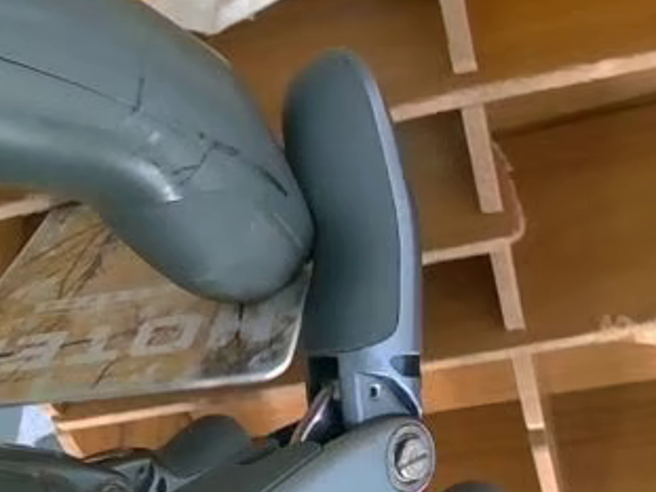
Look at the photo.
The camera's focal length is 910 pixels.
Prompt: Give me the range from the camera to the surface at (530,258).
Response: ~18.0 centimeters.

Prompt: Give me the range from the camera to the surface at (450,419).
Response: ~24.8 centimeters.

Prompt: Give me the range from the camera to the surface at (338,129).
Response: ~12.7 centimeters.

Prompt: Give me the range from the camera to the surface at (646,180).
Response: ~18.1 centimeters.

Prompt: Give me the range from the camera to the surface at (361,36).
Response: ~15.6 centimeters.

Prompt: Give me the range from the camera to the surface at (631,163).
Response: ~18.4 centimeters.

